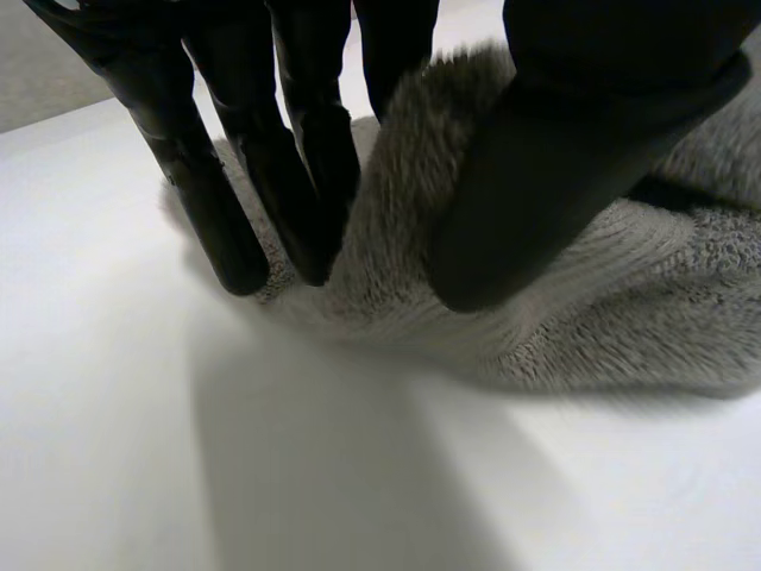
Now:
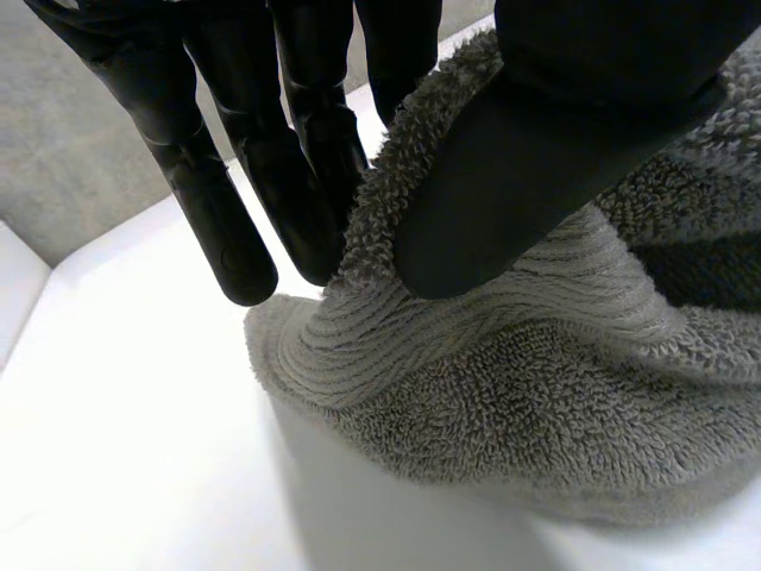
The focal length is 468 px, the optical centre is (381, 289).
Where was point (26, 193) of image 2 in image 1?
out of view
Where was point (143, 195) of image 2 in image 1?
[30, 106]
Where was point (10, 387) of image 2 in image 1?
out of view
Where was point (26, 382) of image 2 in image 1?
out of view
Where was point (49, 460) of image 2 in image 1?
out of view
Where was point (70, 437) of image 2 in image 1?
out of view
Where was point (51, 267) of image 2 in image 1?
out of view
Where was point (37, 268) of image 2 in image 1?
out of view
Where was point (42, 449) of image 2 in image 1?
out of view
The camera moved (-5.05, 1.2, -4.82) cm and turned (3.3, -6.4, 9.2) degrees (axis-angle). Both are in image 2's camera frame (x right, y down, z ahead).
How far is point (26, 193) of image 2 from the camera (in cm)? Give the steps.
In image 1: out of view, so can't triangulate
Depth by eye ~ 64.9 cm
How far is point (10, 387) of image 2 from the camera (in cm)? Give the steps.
In image 1: out of view, so can't triangulate
Depth by eye ~ 41.8 cm
